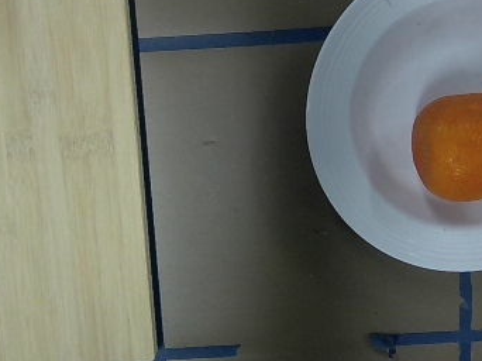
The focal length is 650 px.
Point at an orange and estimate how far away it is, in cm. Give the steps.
Location: (471, 143)
Opposite edges: (470, 93), (470, 200)
Apparent size = 200 - 93 = 107 px
Actual size ≈ 7.0 cm
Distance = focal length · actual size / apparent size = 650 · 7.0 / 107 = 42.5 cm
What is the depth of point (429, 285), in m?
0.505
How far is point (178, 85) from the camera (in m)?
0.470
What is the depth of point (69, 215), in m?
0.481
